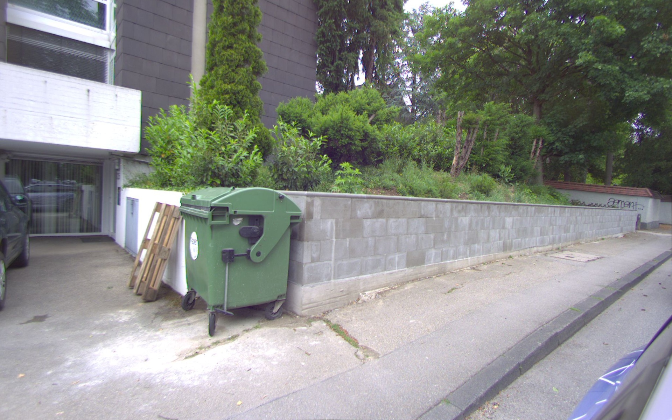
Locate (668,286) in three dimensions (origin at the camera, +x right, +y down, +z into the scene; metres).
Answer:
(6.31, 1.44, 6.51)

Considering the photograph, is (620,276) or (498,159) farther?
(498,159)

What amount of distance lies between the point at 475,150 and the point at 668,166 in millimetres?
16688

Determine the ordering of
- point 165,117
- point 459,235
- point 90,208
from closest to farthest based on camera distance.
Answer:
point 459,235, point 165,117, point 90,208

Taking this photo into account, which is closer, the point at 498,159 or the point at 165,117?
the point at 165,117

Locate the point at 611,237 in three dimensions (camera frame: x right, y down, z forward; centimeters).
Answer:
(1076, 117, 1334)

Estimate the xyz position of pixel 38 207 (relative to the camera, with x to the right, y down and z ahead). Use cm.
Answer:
(-755, 2, 895)

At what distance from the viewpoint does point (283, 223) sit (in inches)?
146

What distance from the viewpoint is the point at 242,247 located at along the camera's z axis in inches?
139

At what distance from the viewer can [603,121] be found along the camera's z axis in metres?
17.5

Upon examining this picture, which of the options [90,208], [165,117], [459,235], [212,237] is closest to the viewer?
[212,237]

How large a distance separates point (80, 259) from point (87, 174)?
13.2ft

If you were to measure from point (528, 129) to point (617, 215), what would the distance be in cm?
540

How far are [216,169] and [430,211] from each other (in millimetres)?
3456

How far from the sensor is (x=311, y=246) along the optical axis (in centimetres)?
412

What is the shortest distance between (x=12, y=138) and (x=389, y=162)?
7706 mm

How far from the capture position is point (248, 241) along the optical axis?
357 centimetres

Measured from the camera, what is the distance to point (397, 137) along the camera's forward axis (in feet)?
36.9

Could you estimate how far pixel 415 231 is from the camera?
5474mm

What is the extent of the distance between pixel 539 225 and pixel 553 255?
0.81m

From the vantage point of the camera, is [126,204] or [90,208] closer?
[126,204]

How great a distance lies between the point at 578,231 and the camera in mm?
11127

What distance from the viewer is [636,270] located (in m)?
7.23
